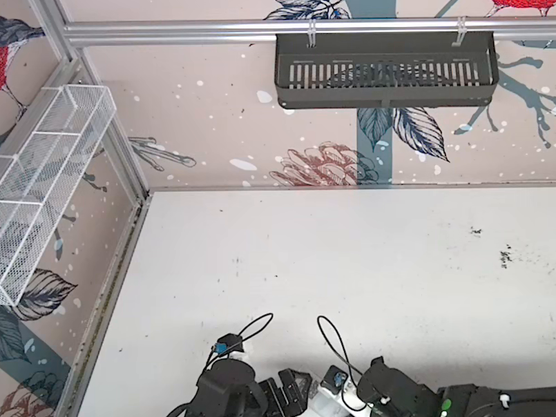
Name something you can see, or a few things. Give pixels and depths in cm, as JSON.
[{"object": "black hanging wire basket", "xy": [311, 69], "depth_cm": 97.9}]
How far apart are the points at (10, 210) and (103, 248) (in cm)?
38.9
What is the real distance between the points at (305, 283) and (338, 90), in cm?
42.6
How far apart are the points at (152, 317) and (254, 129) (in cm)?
47.7
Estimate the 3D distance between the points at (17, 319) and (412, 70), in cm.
89.6
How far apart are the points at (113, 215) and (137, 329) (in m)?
0.343
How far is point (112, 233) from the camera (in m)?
1.210
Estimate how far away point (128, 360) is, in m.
0.966
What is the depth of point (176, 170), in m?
1.259
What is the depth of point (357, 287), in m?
1.058
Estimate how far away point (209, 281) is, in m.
1.086
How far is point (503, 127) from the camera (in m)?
1.175
